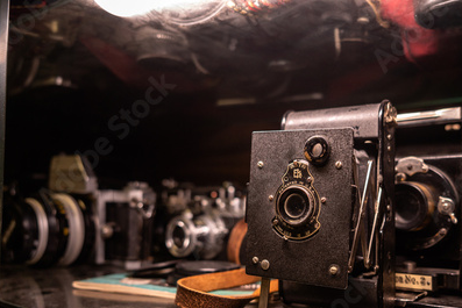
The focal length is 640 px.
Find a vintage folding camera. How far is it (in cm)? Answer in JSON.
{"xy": [325, 203], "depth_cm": 36.8}
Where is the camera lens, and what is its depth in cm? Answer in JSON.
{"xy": [48, 229], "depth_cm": 59.3}
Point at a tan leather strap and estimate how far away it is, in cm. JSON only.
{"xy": [215, 302], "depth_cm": 39.9}
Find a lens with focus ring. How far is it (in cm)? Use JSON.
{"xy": [413, 206], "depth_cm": 46.0}
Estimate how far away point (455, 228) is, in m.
0.451
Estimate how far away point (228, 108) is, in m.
0.709
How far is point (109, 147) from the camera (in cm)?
78.8
